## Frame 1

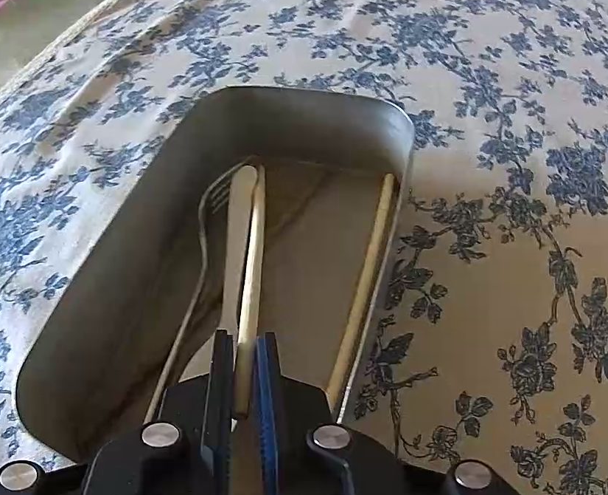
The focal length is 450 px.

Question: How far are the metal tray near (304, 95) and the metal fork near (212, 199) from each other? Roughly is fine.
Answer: Between the metal tray near (304, 95) and the metal fork near (212, 199), the distance is 79 mm.

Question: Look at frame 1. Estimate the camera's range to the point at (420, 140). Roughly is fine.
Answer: Relative to the camera, the point at (420, 140) sits at a depth of 287 mm.

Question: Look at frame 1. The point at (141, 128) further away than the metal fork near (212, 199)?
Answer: yes

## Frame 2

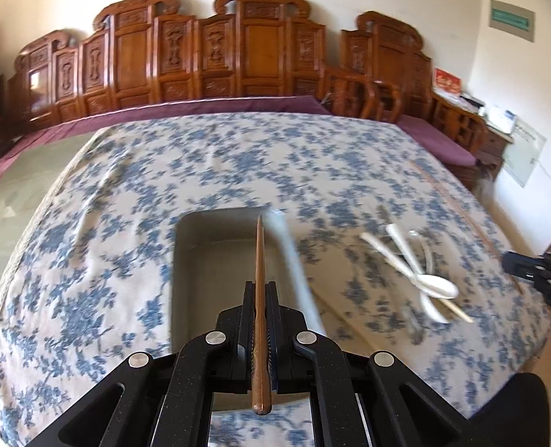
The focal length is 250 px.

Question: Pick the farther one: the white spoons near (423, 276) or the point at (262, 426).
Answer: Of the white spoons near (423, 276) and the point at (262, 426), the one with the larger depth is the white spoons near (423, 276).

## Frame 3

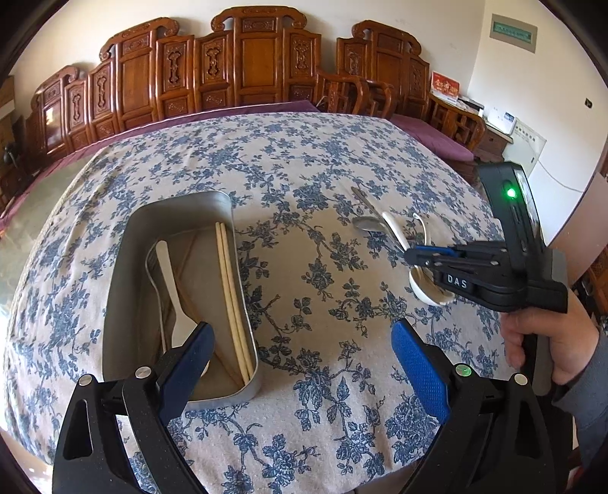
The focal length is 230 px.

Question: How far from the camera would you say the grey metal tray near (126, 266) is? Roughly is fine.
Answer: From where the picture was taken, the grey metal tray near (126, 266) is about 182 mm away.

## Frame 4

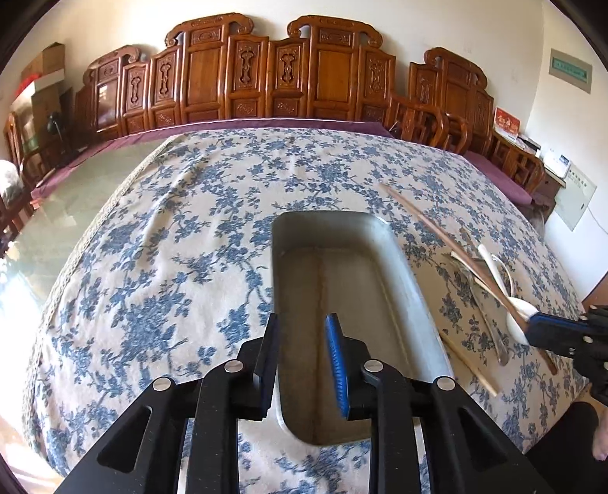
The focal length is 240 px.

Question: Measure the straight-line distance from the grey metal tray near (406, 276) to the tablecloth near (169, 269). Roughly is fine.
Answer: The estimated distance from the tablecloth near (169, 269) to the grey metal tray near (406, 276) is 253 mm.

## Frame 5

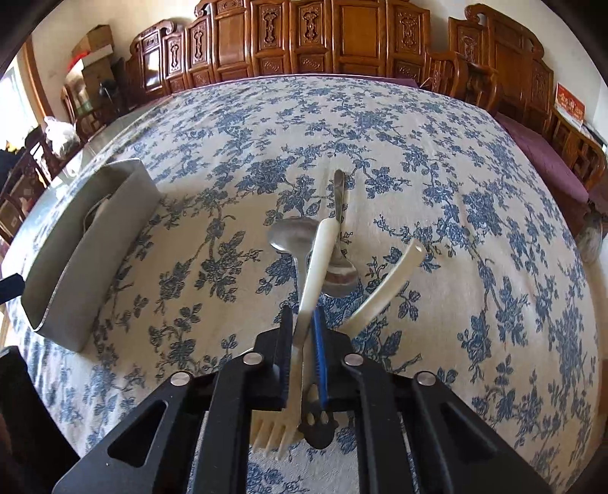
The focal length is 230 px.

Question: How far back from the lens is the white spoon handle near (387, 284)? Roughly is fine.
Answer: In this image, the depth of the white spoon handle near (387, 284) is roughly 128 mm.

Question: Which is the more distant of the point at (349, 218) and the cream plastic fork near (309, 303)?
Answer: Comparing the point at (349, 218) with the cream plastic fork near (309, 303), the object at greater depth is the point at (349, 218).

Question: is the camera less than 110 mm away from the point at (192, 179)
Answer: no

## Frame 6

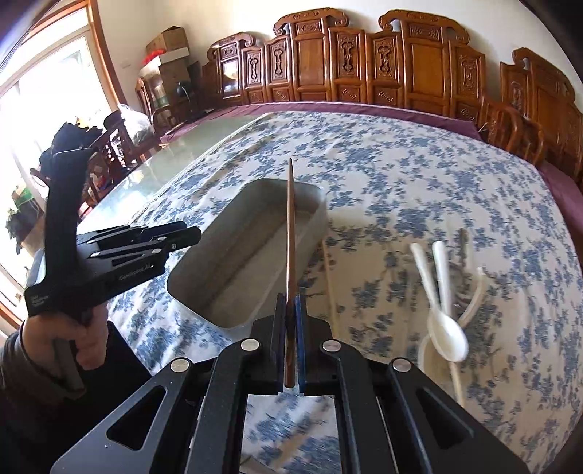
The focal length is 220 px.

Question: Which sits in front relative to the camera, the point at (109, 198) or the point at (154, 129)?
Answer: Weighing the point at (109, 198) against the point at (154, 129) for camera distance, the nearer is the point at (109, 198).

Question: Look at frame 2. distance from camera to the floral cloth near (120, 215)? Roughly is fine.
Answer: Seen from the camera, the floral cloth near (120, 215) lies at a depth of 333 mm.

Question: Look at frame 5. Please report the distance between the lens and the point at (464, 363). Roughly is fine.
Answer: The point at (464, 363) lies at roughly 114 mm from the camera.

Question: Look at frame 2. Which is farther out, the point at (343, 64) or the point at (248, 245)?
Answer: Of the point at (343, 64) and the point at (248, 245), the more remote from the camera is the point at (343, 64).

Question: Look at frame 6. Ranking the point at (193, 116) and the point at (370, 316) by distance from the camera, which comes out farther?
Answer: Of the point at (193, 116) and the point at (370, 316), the more distant from the viewpoint is the point at (193, 116).

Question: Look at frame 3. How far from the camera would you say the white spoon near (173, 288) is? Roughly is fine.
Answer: The camera sees the white spoon near (173, 288) at a depth of 202 mm.

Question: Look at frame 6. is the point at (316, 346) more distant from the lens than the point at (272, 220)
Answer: no

